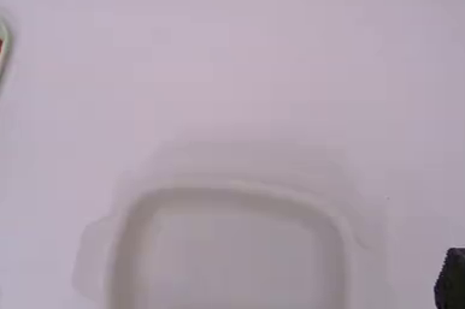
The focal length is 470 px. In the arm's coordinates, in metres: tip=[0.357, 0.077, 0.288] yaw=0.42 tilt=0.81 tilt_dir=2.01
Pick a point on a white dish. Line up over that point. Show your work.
White dish: pixel (230, 274)
Going straight down, the gripper lands at: (225, 280)
Offset right in the picture ≈ 0.006 m
Offset up in the picture ≈ 0.005 m
Picture right, in the arm's axes = (cos(yaw), sin(yaw)) = (cos(0.42), sin(0.42)) = (0.913, 0.408)
Picture up, in the arm's axes = (-sin(yaw), cos(yaw)) = (-0.408, 0.913)
Move = offset right · picture right + offset up · picture up = 0.006 · (0.913, 0.408) + 0.005 · (-0.408, 0.913) = (0.003, 0.007) m
Target = tip + move = (0.357, 0.077) + (0.003, 0.007) = (0.360, 0.084) m
Length of the move = √(0.003² + 0.007²) = 0.008 m
Lined up before the move (within 0.02 m)? 0.008 < 0.02, so yes
